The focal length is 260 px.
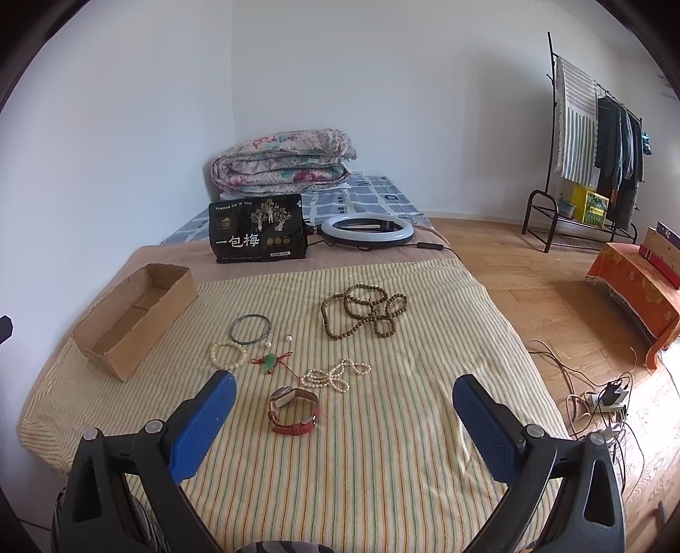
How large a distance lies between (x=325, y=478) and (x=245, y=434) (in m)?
0.10

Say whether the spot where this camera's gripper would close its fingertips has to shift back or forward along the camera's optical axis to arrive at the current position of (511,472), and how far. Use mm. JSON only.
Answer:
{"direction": "back", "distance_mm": 77}

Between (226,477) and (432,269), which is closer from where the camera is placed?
(226,477)

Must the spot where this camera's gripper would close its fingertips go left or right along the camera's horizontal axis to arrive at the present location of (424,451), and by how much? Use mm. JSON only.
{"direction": "right", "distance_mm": 87}

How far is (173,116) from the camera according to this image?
746 millimetres

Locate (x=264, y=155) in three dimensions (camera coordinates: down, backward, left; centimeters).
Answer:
(-69.5, -111.3, 38.1)

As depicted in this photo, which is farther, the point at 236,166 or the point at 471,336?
the point at 236,166

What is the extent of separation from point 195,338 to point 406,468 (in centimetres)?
36.1

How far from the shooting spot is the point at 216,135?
1.18m

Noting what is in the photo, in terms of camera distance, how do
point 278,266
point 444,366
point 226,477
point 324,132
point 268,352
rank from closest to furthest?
point 226,477 → point 444,366 → point 268,352 → point 278,266 → point 324,132

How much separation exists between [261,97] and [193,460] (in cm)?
188.3

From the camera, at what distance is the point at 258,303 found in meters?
0.46

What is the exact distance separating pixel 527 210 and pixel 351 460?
204.6 cm

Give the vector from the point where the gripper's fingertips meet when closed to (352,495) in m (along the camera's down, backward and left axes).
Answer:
(0.155, -0.069, -0.009)

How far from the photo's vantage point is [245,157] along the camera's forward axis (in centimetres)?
110.6

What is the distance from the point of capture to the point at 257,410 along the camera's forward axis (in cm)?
28.1

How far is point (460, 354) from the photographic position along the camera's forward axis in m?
0.34

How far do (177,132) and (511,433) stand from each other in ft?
4.34

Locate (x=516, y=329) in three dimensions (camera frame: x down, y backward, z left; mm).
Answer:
(122, -820, -655)

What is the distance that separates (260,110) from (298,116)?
10.57 inches

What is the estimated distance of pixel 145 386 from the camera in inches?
11.60

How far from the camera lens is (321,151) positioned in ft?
3.65

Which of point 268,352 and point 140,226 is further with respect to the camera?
point 140,226

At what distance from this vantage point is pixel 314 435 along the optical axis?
0.26m

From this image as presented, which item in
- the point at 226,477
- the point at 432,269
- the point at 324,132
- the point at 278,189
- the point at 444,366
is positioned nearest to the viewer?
the point at 226,477

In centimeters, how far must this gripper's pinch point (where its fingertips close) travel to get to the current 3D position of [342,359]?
22.4

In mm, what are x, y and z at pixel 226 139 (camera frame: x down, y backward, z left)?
(-982, -1311, 723)
